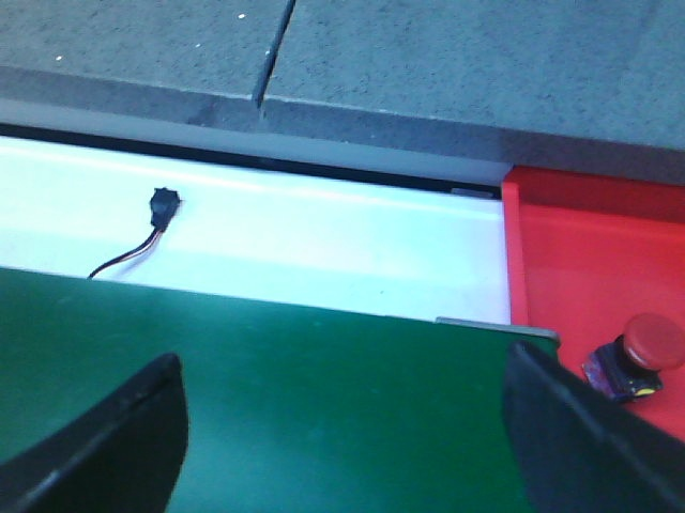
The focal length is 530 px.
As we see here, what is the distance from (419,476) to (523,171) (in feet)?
0.91

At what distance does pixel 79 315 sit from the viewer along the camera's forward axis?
0.33 m

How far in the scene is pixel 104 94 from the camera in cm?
43.8

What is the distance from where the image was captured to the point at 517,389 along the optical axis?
0.10 meters

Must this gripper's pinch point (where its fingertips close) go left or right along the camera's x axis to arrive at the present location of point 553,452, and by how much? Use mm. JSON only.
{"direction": "right", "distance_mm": 34}

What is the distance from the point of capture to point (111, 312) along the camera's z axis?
333mm

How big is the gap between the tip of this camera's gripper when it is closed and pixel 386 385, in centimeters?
20.4

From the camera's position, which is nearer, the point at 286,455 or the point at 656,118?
the point at 286,455

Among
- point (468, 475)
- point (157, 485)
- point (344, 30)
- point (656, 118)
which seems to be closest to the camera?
point (157, 485)

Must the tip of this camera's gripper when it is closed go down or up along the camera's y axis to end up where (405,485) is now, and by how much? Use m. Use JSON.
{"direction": "down", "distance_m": 0.097}

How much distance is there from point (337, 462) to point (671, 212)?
0.37 meters

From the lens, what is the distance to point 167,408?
3.92 inches

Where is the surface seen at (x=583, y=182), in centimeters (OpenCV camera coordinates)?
(20.8, -5.3, 45.2)

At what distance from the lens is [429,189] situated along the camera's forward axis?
50.2 centimetres

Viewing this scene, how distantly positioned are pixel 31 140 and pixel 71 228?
0.405ft

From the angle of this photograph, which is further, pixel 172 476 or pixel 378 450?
pixel 378 450

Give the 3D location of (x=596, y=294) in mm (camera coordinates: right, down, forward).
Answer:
(209, 41, 431)

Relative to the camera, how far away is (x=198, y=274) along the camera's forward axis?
17.01 inches

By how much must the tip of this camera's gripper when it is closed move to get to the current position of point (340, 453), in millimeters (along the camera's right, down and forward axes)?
(-2, 83, 174)

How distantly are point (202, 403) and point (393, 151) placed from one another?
26.8cm

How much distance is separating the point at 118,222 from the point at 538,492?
43.2 cm

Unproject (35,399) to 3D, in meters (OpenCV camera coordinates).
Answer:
(-0.172, 0.088, 0.302)

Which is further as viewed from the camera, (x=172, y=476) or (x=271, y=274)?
(x=271, y=274)

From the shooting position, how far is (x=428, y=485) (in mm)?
282

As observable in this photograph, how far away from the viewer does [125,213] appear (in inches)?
18.36

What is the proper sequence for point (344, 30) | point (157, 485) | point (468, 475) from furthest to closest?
1. point (344, 30)
2. point (468, 475)
3. point (157, 485)

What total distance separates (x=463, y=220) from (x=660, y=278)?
16.7cm
